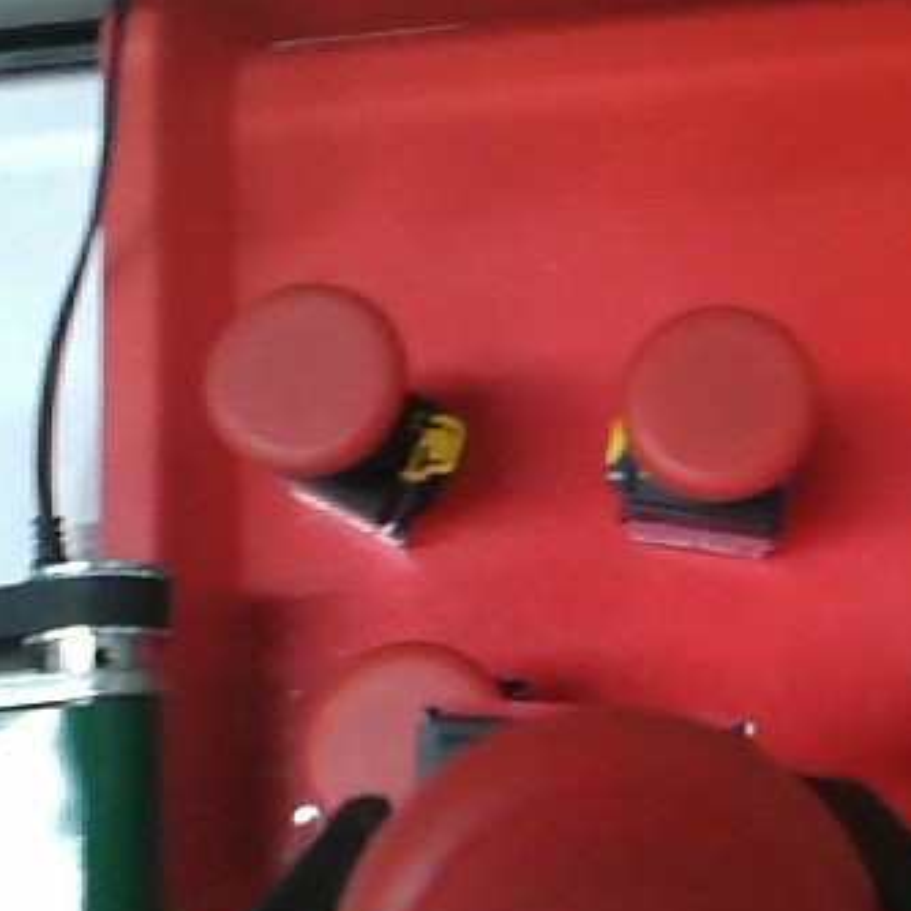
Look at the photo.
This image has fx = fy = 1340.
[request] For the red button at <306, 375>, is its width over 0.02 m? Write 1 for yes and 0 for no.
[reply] 1
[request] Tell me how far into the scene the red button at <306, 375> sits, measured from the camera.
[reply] Roughly 0.255 m.
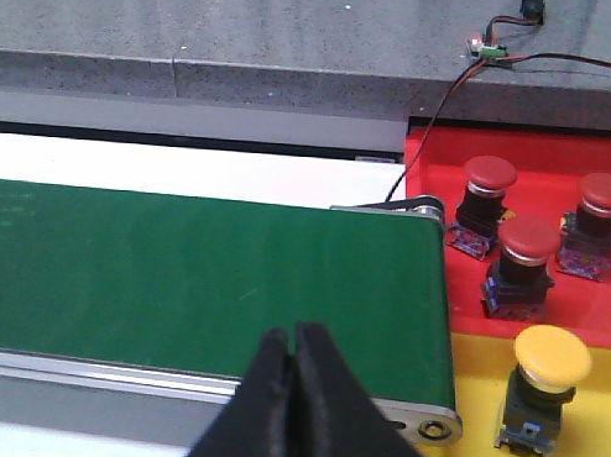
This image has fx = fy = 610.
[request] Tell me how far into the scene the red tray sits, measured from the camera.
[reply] Roughly 0.567 m.
